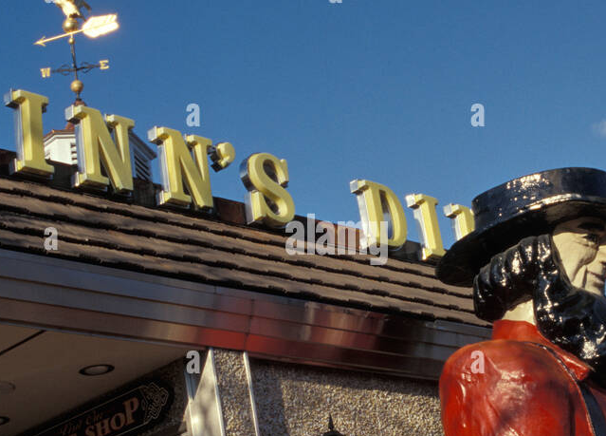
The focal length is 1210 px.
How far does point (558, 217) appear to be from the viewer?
5.91m

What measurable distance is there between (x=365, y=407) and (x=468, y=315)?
5.04ft

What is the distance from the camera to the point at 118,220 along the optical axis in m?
7.67

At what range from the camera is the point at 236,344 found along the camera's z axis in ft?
23.2

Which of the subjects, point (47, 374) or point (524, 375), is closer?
point (524, 375)

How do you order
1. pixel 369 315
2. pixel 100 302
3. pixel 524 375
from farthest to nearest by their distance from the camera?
pixel 369 315 > pixel 100 302 > pixel 524 375

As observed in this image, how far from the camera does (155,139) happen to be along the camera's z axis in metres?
9.17

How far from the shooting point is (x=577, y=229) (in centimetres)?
596

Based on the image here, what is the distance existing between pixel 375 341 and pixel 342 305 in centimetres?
31

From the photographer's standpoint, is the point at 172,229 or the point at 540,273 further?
the point at 172,229

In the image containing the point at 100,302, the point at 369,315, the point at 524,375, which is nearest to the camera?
the point at 524,375

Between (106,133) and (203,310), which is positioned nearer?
(203,310)

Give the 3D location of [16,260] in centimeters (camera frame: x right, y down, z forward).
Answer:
(-144, 22, 611)

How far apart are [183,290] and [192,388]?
0.62 metres

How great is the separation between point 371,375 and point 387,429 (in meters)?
0.37

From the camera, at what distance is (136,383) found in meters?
7.40

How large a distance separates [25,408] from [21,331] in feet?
4.95

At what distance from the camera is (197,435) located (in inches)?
272

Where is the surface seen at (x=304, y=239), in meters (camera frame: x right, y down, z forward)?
(0.02, 0.17, 9.33)

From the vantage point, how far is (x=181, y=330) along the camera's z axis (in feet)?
22.3

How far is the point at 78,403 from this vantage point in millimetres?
7717

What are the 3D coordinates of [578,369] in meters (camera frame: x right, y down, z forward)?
(1.26, 0.69, 5.46)

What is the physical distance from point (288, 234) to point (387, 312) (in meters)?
1.59
